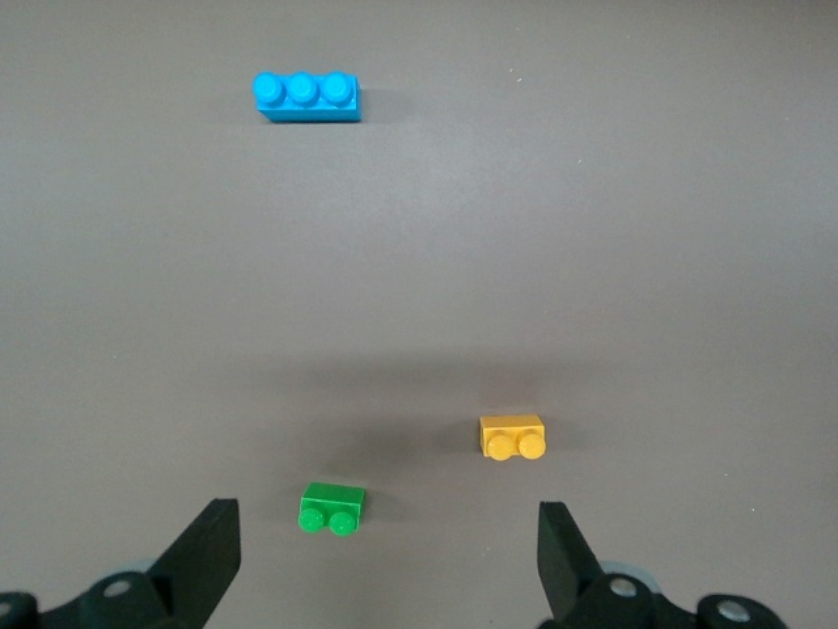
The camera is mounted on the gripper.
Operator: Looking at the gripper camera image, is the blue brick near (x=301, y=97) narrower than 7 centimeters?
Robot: Yes.
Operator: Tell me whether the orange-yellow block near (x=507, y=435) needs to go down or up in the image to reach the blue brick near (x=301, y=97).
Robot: Up.
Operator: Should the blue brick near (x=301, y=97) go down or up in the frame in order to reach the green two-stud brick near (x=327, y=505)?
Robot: Down.
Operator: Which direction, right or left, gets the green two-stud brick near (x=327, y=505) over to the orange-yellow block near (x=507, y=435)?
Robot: Right.
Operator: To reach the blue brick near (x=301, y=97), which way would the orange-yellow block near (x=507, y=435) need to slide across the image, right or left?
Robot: Left.
